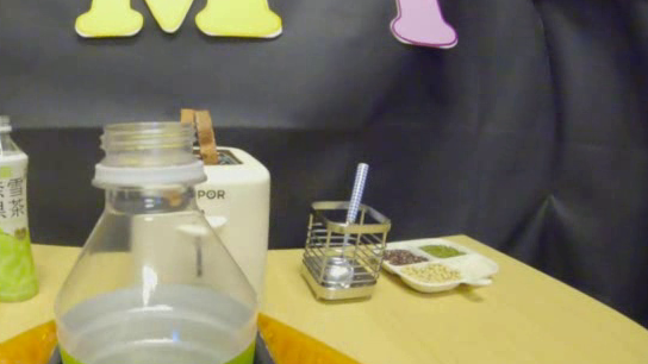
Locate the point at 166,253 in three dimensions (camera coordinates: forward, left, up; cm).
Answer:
(10.0, 4.3, -2.4)

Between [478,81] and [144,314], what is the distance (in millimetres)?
822

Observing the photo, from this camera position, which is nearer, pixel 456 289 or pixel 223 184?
pixel 223 184

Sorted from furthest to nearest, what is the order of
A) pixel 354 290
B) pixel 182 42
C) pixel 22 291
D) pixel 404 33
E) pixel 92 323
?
pixel 404 33 → pixel 182 42 → pixel 354 290 → pixel 22 291 → pixel 92 323

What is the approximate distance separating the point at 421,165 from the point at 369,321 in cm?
41.0

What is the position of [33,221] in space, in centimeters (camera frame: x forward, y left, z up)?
(46.8, 44.0, -7.9)

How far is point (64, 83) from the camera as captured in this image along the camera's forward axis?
18.31 inches

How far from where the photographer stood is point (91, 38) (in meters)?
0.475

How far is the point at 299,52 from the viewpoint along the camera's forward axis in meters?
0.603

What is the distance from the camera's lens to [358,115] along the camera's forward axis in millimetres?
652

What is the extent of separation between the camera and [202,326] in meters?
0.096

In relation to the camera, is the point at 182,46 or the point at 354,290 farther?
the point at 182,46

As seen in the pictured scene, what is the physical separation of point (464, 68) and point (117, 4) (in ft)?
2.208

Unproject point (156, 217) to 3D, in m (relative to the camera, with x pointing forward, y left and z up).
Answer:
(0.102, 0.047, -0.012)

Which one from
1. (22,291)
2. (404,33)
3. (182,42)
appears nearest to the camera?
(22,291)

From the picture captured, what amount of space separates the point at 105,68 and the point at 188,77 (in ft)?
0.434

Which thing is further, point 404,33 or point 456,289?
point 404,33

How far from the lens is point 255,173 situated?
1.038ft

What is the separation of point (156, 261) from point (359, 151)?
0.581 meters

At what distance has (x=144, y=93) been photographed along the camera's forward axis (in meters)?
0.518

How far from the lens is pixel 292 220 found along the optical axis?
0.632 m

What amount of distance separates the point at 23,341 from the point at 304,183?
547mm

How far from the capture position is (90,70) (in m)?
0.480
